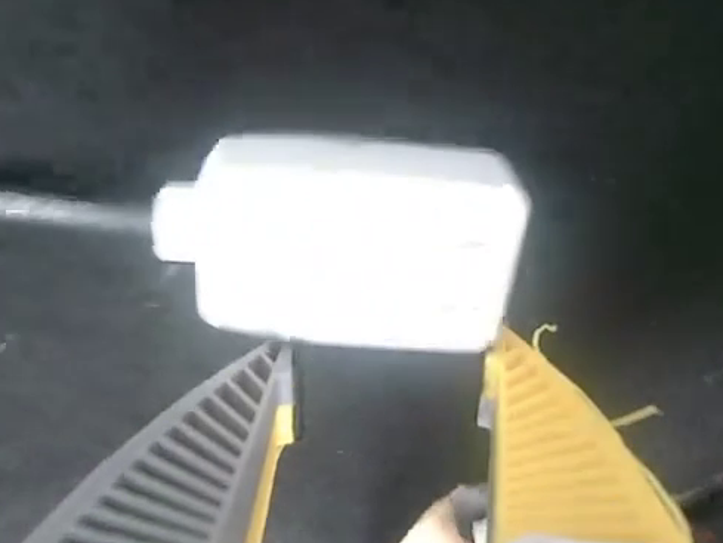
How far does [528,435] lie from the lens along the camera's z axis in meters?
0.10

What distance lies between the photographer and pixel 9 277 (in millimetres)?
131

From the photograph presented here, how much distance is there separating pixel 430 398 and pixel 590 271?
4.5 cm

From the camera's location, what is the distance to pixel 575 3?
0.11 m

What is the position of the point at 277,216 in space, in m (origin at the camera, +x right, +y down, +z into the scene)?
(-0.013, -0.009, 0.106)

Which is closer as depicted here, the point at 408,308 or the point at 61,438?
the point at 408,308

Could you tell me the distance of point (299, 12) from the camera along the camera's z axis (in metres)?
0.11

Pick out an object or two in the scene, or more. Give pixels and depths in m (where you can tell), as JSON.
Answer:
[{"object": "blocky white plug", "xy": [357, 244], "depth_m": 0.108}, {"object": "grey cord", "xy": [31, 204]}]

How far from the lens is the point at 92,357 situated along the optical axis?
0.14 meters

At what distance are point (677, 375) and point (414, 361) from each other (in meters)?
0.06

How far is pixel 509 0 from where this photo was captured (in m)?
0.11

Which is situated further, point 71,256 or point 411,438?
point 411,438

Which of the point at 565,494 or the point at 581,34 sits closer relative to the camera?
the point at 565,494

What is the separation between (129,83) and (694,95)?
0.319 feet

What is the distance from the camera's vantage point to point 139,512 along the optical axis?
84 mm

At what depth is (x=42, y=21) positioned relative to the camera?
0.11 meters

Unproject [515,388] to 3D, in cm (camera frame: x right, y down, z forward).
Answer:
(2.5, 1.9, 10.9)

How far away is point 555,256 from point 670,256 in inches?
0.93
